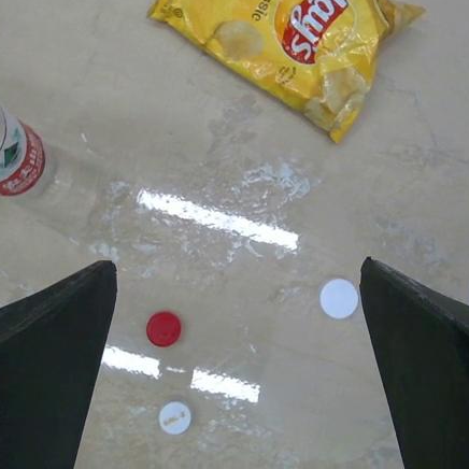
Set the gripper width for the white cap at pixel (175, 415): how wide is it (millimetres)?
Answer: approx. 28 mm
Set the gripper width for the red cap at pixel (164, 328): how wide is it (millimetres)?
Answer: approx. 32 mm
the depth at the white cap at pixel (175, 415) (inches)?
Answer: approx. 14.9 in
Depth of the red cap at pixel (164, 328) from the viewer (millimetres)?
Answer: approx. 388 mm
